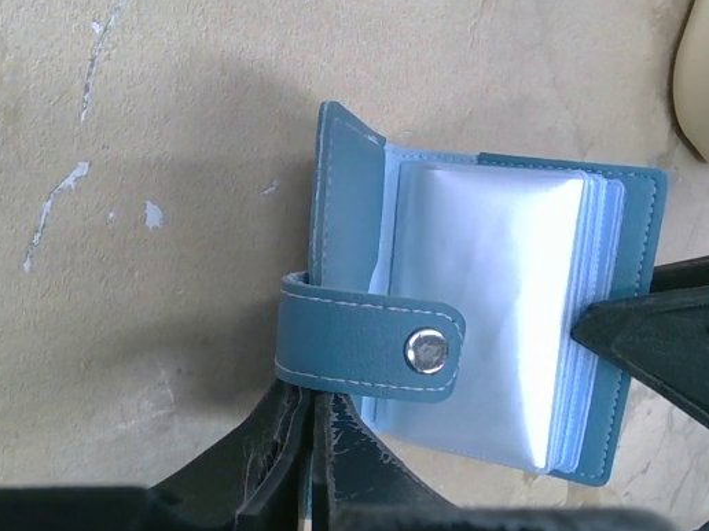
Taking depth into account, the surface at (24,74) and the surface at (531,36) are 0.185 m apart.
Comparing the surface at (309,170) and the surface at (24,74), the smaller distance from the camera belongs to the surface at (24,74).
Relative to the camera, the surface at (204,199) sits at a depth of 0.167 m.
In this image, the depth of the surface at (653,371) is roughly 0.173 m.
